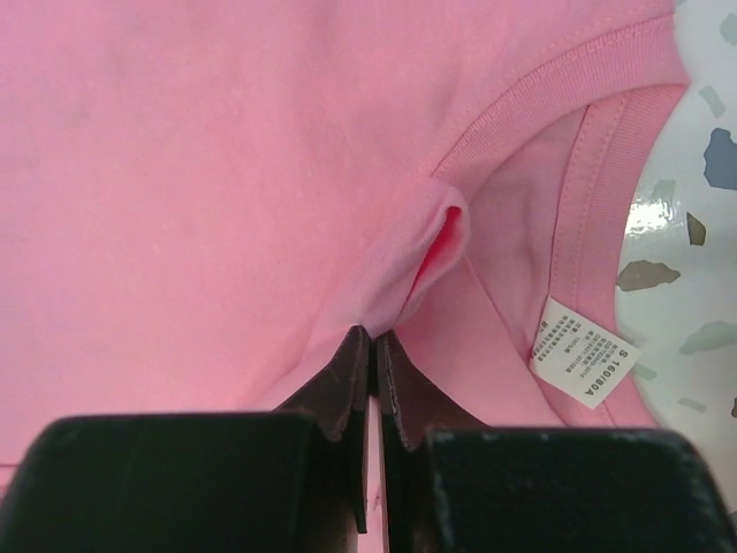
nearer of the spot at (203, 266) and the spot at (371, 101):
The spot at (371, 101)
nearer of the spot at (304, 260) and the spot at (608, 184):
The spot at (608, 184)
range to the spot at (437, 371):
7 inches
distance camera to the spot at (522, 386):
7 inches
depth of the spot at (636, 368):
7 inches
the spot at (437, 371) distance from the spot at (203, 266):
4 inches
